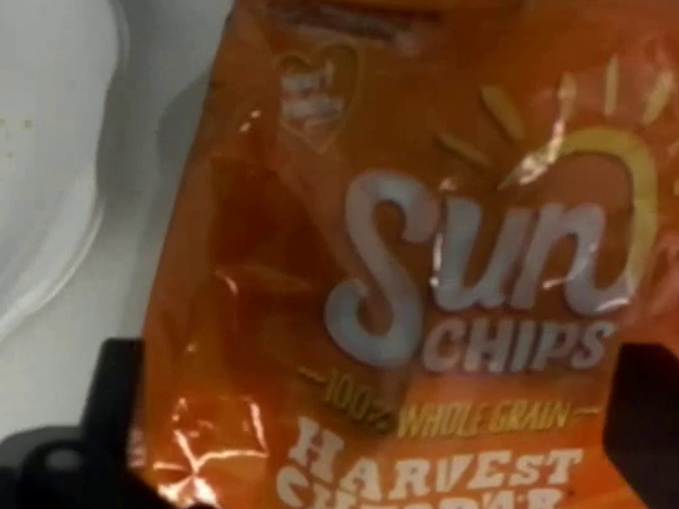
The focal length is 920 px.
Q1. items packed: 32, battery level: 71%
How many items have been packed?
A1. 32 items

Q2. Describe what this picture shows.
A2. An orange bag of Harvest Cheddar Sun Chips sits between dark gripper fingers, with part of a white object at the left on a pale surface.

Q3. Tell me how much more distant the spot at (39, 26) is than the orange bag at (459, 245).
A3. That's about 49 millimetres.

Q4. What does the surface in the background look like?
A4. It is a plain, pale white or grey surface.

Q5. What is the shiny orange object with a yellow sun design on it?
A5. It is a bag of Sun Chips.

